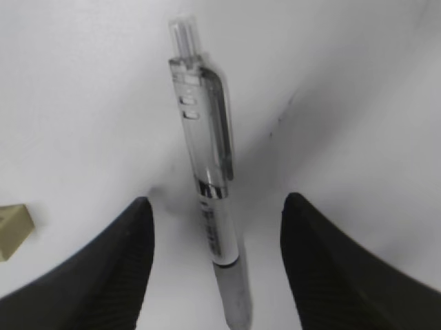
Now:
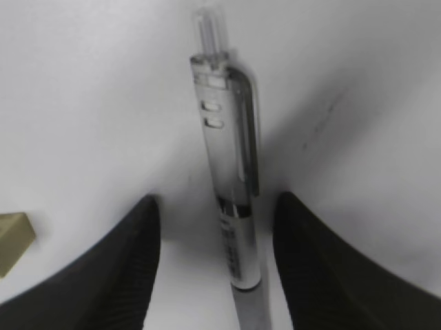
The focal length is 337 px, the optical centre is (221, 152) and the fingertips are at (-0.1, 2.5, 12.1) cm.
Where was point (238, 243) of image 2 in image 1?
[216, 222]
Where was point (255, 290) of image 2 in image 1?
[234, 266]
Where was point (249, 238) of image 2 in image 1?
[226, 218]
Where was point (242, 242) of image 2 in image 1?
[220, 221]
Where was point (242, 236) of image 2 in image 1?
[220, 216]
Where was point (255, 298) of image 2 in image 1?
[235, 274]
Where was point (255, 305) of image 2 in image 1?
[234, 280]
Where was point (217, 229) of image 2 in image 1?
[198, 210]
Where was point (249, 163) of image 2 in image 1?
[223, 150]
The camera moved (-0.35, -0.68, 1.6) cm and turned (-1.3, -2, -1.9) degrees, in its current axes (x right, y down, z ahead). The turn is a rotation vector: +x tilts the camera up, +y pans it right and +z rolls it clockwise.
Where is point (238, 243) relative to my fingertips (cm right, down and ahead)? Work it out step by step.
Same point in image 1: (216, 222)
Lens distortion: small
Corrected for the turn = (216, 222) rotated by (1.3, 2, 1.9) degrees = (226, 214)
Parallax in y = 214 - 243 = -29 px
Pixels from centre = 214 - 152 = 62 px
Depth = (focal length · move down - pixels from centre · move ahead) / parallax = (337 · (-0.68) - 62 · 1.6) / (-29) = (-229.16 - 99.2) / (-29) = -328.36 / (-29) = 11.3 cm
Right of the camera = (x - centre x) · depth / focal length = (238 - 221) · 11.3 / 337 = 0.6 cm
Down from the camera = (y - centre y) · depth / focal length = (243 - 152) · 11.3 / 337 = 3.1 cm
From the fingertips = (right, down, depth) - fingertips = (0.6, 3.1, 11.3) - (-0.1, 2.5, 12.1) = (0.7, 0.6, -0.8) cm
If I closed now, would that point be between the fingertips? yes
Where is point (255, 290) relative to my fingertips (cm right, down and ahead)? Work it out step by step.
Same point in image 1: (234, 266)
Lens distortion: small
Corrected for the turn = (234, 266) rotated by (1.3, 2, 1.9) degrees = (242, 258)
Parallax in y = 258 - 290 = -32 px
Pixels from centre = 258 - 152 = 106 px
Depth = (focal length · move down - pixels from centre · move ahead) / parallax = (337 · (-0.68) - 106 · 1.6) / (-32) = (-229.16 - 169.6) / (-32) = -398.76 / (-32) = 12.5 cm
Right of the camera = (x - centre x) · depth / focal length = (255 - 221) · 12.5 / 337 = 1.3 cm
Down from the camera = (y - centre y) · depth / focal length = (290 - 152) · 12.5 / 337 = 5.1 cm
From the fingertips = (right, down, depth) - fingertips = (1.3, 5.1, 12.5) - (-0.1, 2.5, 12.1) = (1.4, 2.6, 0.4) cm
If I closed now, would that point be between the fingertips? no
